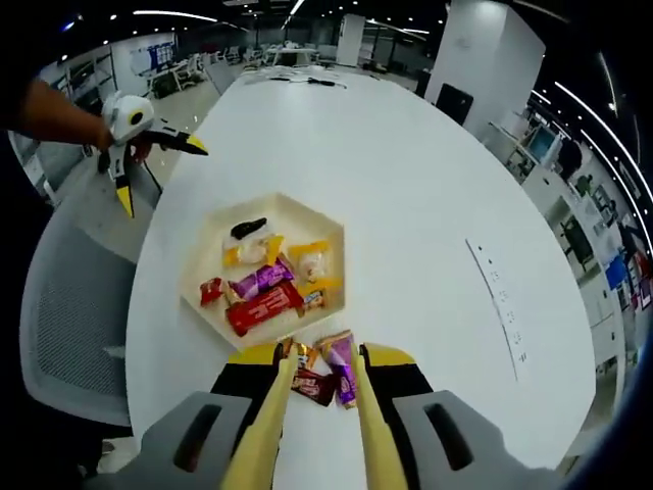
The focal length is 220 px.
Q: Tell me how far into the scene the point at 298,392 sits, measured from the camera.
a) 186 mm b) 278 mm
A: a
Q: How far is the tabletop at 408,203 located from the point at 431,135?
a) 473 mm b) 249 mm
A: a
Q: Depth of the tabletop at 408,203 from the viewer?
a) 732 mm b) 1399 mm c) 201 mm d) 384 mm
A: d
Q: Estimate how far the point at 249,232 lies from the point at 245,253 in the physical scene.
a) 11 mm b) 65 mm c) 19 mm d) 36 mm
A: d
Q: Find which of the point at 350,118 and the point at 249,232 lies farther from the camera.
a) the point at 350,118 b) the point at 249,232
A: a
